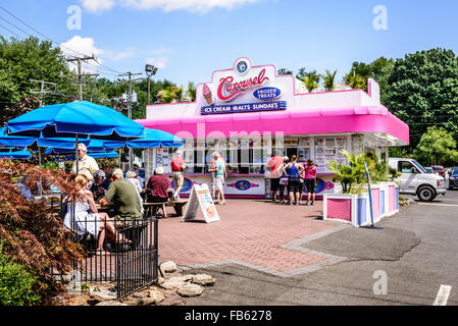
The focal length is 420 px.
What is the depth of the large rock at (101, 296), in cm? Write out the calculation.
Opposite edges: (89, 296), (117, 294)
Physical size ~ 33.0 cm
Apparent size = sqrt((117 - 89)**2 + (296 - 294)**2) = 28 px
Depth = focal length * physical size / apparent size = 420 * 33.0 / 28 = 495.0 cm
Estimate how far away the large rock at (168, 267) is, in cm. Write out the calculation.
Opposite edges: (160, 266), (177, 266)
Physical size ~ 26.1 cm
Apparent size = 177 - 160 = 17 px
Depth = focal length * physical size / apparent size = 420 * 26.1 / 17 = 644.8 cm
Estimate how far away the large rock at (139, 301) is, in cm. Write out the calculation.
Opposite edges: (123, 301), (156, 301)
Physical size ~ 38.2 cm
Apparent size = 156 - 123 = 33 px
Depth = focal length * physical size / apparent size = 420 * 38.2 / 33 = 486.2 cm
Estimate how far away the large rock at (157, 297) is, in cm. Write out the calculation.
Opposite edges: (151, 289), (161, 301)
Physical size ~ 19.6 cm
Apparent size = sqrt((161 - 151)**2 + (301 - 289)**2) = 16 px
Depth = focal length * physical size / apparent size = 420 * 19.6 / 16 = 514.5 cm
